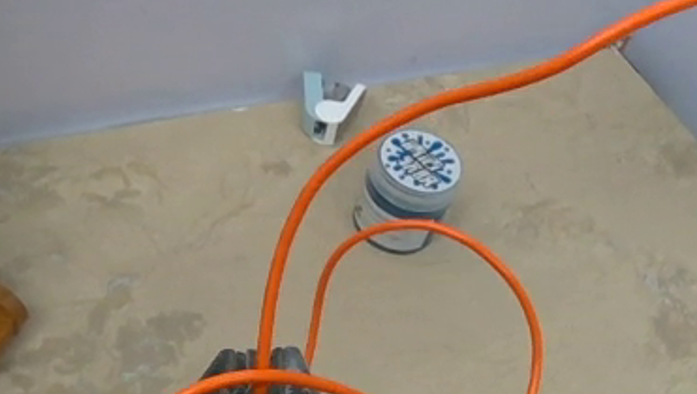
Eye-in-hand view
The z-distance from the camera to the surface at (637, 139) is 75.5 centimeters.
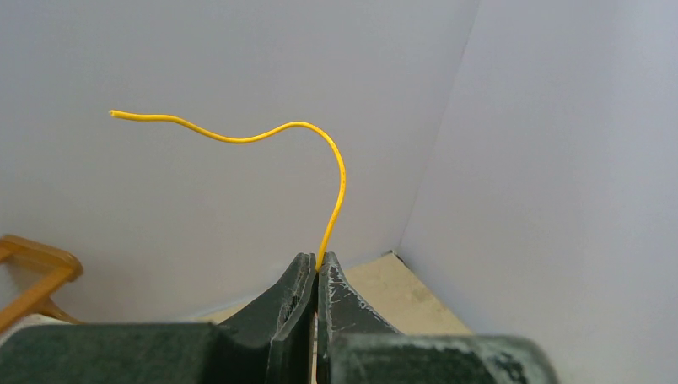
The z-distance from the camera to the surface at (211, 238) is 64.5 centimeters.
